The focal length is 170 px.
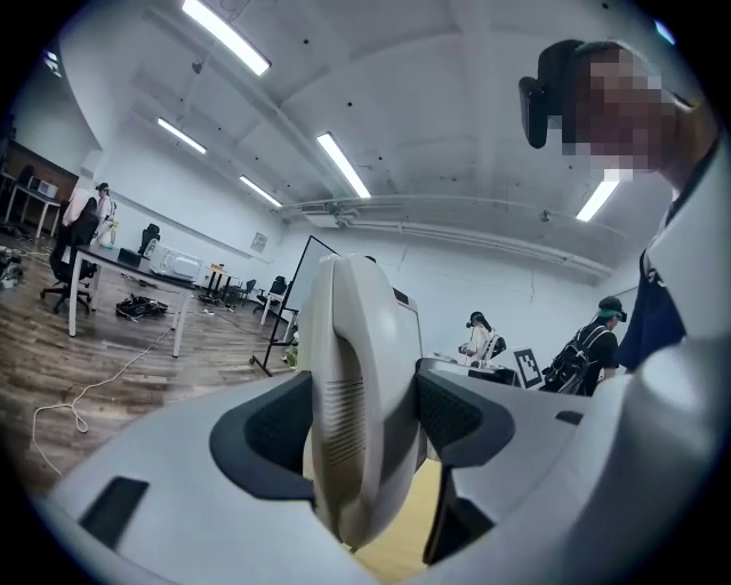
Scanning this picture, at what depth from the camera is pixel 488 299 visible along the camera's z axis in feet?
9.008

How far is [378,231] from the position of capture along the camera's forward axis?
13.603 feet

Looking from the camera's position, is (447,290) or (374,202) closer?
(447,290)

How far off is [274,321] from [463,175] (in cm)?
552.8

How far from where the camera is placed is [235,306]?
13.773ft

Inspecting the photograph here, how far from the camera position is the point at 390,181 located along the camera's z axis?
3.358 meters

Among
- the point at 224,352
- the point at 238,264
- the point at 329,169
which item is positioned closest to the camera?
the point at 224,352

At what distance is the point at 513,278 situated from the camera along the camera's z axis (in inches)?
103.37

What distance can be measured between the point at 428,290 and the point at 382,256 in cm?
133.3

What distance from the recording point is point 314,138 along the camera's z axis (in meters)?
2.570

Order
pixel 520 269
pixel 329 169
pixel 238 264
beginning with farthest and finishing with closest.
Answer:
1. pixel 238 264
2. pixel 329 169
3. pixel 520 269

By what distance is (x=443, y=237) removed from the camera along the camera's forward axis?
2946 millimetres

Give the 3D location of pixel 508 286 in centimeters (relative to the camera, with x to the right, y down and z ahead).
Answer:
(265.9, -7.2, 263.5)

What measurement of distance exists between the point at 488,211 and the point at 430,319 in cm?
260.5

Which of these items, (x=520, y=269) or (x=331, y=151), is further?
(x=520, y=269)

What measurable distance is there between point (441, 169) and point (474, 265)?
1.919m

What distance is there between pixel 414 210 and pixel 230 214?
5.384 m

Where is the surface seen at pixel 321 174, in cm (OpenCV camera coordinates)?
(-92.5, -251.9, 328.3)

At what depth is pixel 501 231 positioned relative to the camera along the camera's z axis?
3.004 meters

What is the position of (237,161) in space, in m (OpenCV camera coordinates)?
(-3.187, -3.228, 3.139)

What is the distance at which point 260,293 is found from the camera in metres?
5.152

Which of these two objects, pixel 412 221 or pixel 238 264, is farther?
pixel 238 264

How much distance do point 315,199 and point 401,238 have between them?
2861mm
